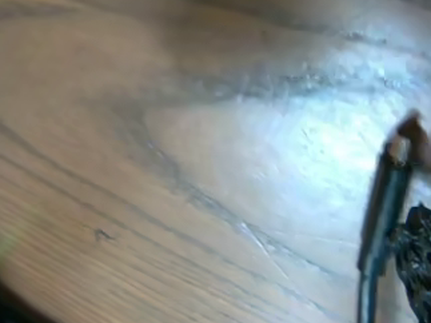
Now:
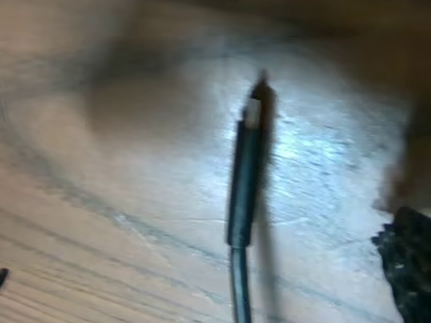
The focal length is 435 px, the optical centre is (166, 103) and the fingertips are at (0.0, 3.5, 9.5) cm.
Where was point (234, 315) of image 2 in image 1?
out of view
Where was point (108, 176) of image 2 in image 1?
[235, 187]
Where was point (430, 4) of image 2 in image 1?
out of view
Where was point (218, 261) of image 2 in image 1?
[335, 279]
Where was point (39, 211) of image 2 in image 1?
[162, 208]
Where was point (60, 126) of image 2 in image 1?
[195, 135]
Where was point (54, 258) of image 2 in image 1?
[169, 251]
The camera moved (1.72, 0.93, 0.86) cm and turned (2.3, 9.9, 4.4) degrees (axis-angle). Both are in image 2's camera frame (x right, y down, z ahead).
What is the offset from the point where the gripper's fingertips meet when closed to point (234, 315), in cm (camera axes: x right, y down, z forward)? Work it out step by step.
Same point in image 1: out of view, so can't triangulate
Estimated depth ~ 12.4 cm
Right of the camera = (x - centre x) * depth / focal length = (234 - 166) * 12.4 / 435 = 1.9 cm
Down from the camera = (y - centre y) * depth / focal length = (315 - 103) * 12.4 / 435 = 6.0 cm
Offset = (right, down, depth) - fingertips = (1.9, 6.0, 12.4) - (0.0, 3.5, 9.5) = (1.9, 2.5, 2.9) cm
Is that point where the fingertips would close? no
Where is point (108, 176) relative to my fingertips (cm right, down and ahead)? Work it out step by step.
Same point in image 1: (235, 187)
Lens distortion: small
Corrected for the turn = (235, 187) rotated by (-2.3, -9.9, -4.4) degrees = (166, 201)
Shift in x = 166 - 108 = 58 px
Pixels from centre = 166 - 166 = 0 px
Depth = (focal length * move right - pixels from centre * move ahead) / shift = (435 * 1.72 - 0 * 0.86) / 58 = (748.2 - 0) / 58 = 748.2 / 58 = 12.9 cm
Right of the camera = (x - centre x) * depth / focal length = (108 - 166) * 12.9 / 435 = -1.7 cm
Down from the camera = (y - centre y) * depth / focal length = (176 - 103) * 12.9 / 435 = 2.2 cm
Offset = (right, down, depth) - fingertips = (-1.7, 2.2, 12.9) - (0.0, 3.5, 9.5) = (-1.7, -1.3, 3.4) cm
Is that point where the fingertips would close? no
